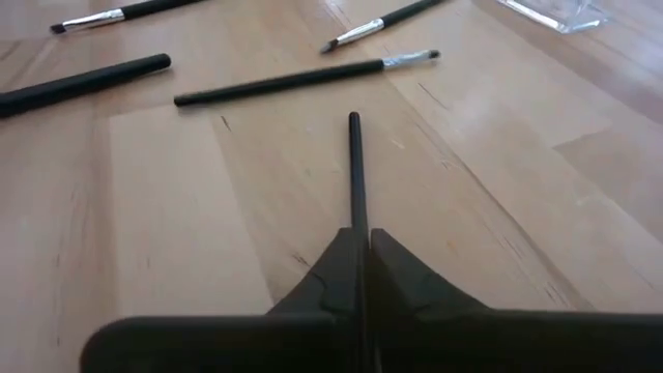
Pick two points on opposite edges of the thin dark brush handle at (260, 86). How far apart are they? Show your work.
Actual size ≈ 10.9 cm
Opposite edges: (175, 103), (383, 64)
Apparent size = sqrt((383 - 175)^2 + (103 - 64)^2) = 212 px
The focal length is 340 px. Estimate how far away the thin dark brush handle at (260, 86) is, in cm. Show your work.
Depth = focal length * actual size / apparent size = 340 * 10.9 / 212 = 17.5 cm
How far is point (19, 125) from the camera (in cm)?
15.6
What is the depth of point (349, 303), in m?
0.063
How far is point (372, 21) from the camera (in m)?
0.220
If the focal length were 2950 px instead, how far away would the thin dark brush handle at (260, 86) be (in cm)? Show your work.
Depth = focal length * actual size / apparent size = 2950 * 10.9 / 212 = 151.7 cm
